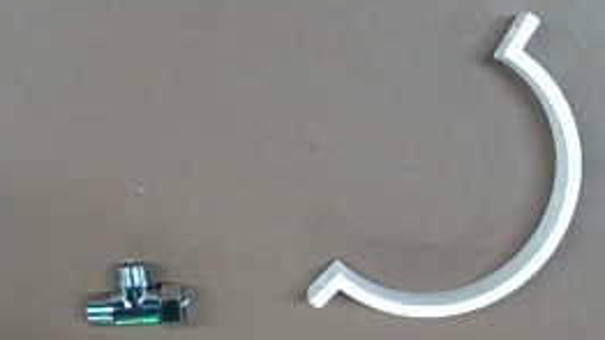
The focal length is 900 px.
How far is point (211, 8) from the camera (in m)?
0.50
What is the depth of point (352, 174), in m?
0.51
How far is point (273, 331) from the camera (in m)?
0.54
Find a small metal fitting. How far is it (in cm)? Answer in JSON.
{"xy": [139, 301], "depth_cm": 52.7}
